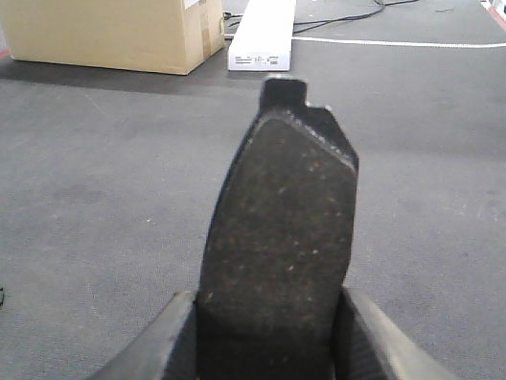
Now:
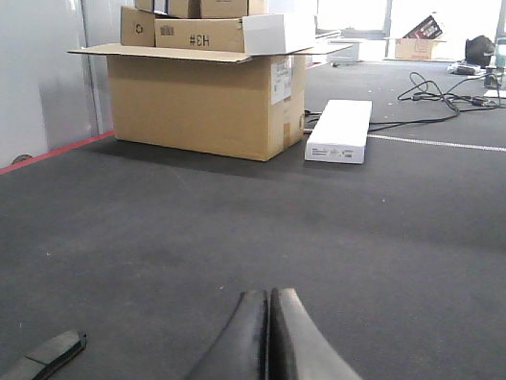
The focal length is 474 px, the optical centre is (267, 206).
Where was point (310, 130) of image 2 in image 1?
[231, 36]
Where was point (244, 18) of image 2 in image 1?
out of view
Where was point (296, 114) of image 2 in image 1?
[214, 18]
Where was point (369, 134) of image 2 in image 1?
[294, 37]
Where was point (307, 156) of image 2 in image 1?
[230, 66]
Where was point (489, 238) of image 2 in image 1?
[414, 140]
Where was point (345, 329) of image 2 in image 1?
hidden
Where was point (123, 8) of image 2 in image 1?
out of view
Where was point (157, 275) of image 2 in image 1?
[76, 214]
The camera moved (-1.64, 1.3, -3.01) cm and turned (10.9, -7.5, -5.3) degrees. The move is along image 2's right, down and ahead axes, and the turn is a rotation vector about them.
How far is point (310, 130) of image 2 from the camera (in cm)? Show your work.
Match in image 1: (231, 36)
Lens distortion: small
Without the rotation = (231, 36) rotated by (-10.9, 7.5, 5.3) degrees = (305, 133)
Parallax in x = 305 - 310 = -5 px, too small to triangulate
Estimated depth ≈ 134.0 cm
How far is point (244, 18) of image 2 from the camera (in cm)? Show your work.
Match in image 1: out of view, so can't triangulate
Estimated depth ≈ 94.5 cm
